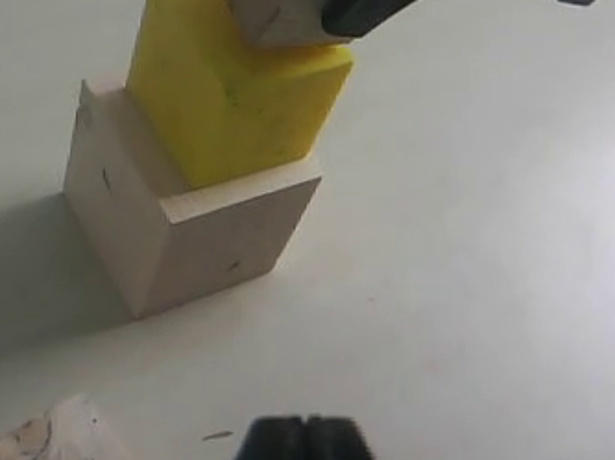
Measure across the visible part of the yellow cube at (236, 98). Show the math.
Real size ≈ 8.1 cm
Edge pixels: (135, 44), (312, 140)
Apparent size = √((312 - 135)² + (140 - 44)²) = 201 px
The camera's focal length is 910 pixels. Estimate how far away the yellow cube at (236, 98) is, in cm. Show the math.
Distance = focal length × real size / apparent size = 910 × 8.1 / 201 = 36.7 cm
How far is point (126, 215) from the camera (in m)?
0.389
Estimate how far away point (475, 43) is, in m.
0.626
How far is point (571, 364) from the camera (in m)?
0.487
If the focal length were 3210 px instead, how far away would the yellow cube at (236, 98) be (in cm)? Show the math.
Distance = focal length × real size / apparent size = 3210 × 8.1 / 201 = 129.4 cm
